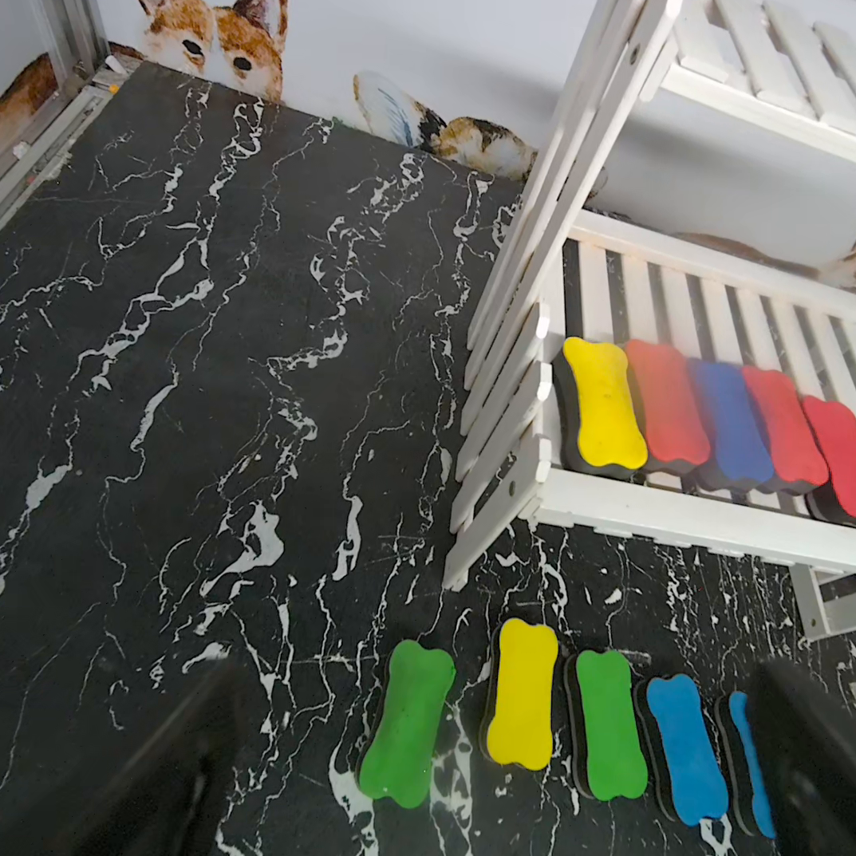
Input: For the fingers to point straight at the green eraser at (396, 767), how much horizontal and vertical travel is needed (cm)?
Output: 5.3 cm left, 20.4 cm down
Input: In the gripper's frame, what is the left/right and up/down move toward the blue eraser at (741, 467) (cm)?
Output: 12.4 cm right, 7.1 cm down
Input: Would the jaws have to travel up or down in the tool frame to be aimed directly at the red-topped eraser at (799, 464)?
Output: down
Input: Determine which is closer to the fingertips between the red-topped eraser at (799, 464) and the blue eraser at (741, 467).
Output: the blue eraser
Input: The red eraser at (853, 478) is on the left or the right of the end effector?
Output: right
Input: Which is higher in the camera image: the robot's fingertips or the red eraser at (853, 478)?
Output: the red eraser at (853, 478)
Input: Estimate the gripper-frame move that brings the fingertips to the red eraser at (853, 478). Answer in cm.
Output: 19.5 cm right, 8.7 cm down, 17.8 cm forward
